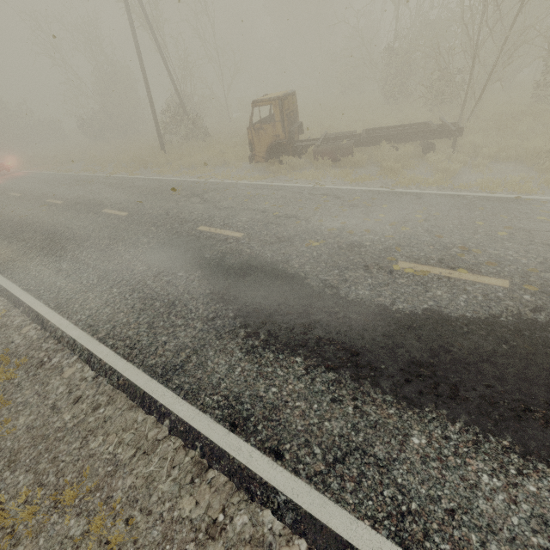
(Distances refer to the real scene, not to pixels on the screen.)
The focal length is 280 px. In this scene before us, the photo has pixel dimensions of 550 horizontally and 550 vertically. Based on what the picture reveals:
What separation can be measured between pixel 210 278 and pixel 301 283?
5.91ft

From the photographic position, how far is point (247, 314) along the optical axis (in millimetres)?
4387

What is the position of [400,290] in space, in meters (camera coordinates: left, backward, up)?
(-1.91, -4.20, -0.24)

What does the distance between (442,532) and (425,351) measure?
1.68m

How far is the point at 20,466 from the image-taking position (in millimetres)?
3264

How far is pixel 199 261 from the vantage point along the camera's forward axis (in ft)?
19.3

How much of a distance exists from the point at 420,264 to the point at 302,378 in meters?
2.85

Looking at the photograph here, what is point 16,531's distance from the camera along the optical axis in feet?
9.01

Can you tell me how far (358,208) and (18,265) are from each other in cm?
916

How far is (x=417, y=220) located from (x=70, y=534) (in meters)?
6.99

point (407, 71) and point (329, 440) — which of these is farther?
point (407, 71)

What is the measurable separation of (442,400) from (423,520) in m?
1.08

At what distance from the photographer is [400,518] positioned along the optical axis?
2.25 metres

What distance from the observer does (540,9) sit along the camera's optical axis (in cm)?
1431

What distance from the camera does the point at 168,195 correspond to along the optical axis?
10156 mm

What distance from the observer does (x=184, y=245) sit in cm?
662

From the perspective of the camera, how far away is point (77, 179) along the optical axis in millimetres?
15617

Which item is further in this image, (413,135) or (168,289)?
(413,135)

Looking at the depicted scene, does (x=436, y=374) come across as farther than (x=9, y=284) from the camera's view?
No

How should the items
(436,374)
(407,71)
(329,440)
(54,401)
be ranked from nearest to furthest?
(329,440) → (436,374) → (54,401) → (407,71)

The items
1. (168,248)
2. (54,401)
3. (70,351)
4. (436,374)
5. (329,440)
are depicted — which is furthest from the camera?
(168,248)

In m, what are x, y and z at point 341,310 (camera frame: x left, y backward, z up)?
(-0.99, -4.08, -0.53)

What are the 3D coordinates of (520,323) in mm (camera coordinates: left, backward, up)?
(-3041, -3408, -602)
